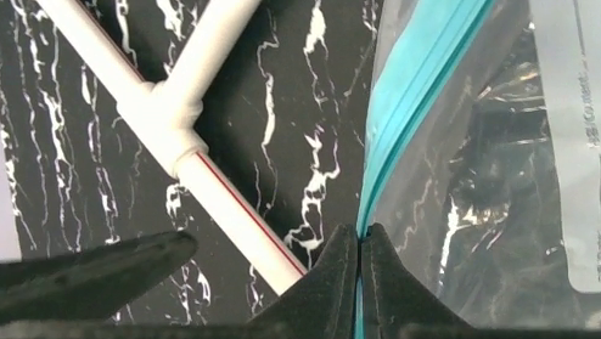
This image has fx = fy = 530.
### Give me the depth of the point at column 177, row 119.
Around 36.9 centimetres

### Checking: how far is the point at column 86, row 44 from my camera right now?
Around 41.4 centimetres

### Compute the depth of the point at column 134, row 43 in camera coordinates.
Around 42.0 centimetres

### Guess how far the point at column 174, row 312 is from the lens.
Around 47.5 centimetres

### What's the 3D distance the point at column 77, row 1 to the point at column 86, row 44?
Around 4.3 centimetres

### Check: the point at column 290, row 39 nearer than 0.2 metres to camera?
No

